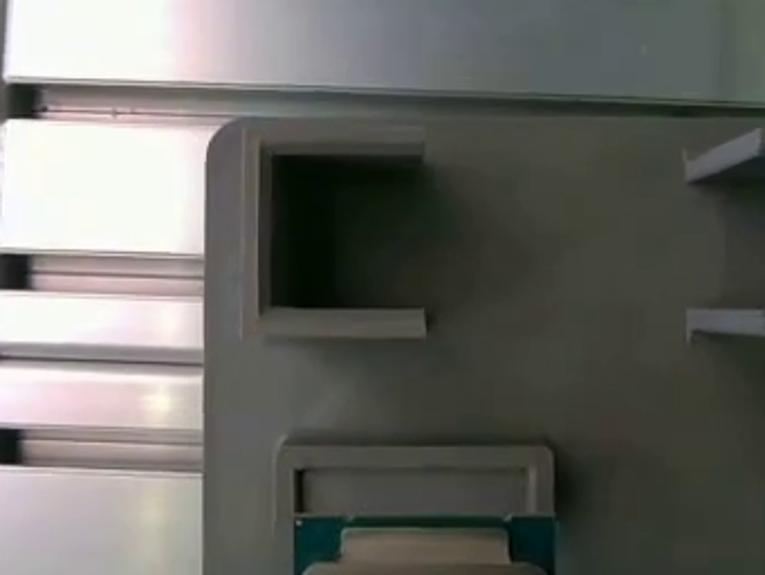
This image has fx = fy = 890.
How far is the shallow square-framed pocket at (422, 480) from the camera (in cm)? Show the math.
Actual size ~ 5.7 cm
Edge pixels: (277, 487), (553, 474)
Size in pixels = sqrt((553 - 277)**2 + (487 - 474)**2) = 276 px
Depth = focal length * actual size / size in pixels = 890 * 5.7 / 276 = 18.4 cm
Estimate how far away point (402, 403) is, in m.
0.196
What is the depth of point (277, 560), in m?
0.193
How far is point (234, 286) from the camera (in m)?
0.197
